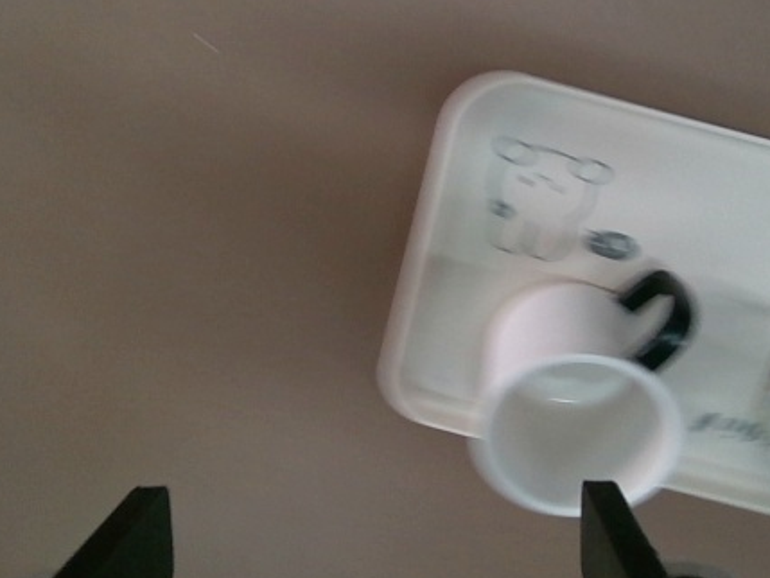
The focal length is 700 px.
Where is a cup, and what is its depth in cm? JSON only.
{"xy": [575, 408], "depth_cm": 41.9}
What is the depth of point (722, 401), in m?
0.411
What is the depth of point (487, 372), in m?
0.395
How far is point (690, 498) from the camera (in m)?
0.439
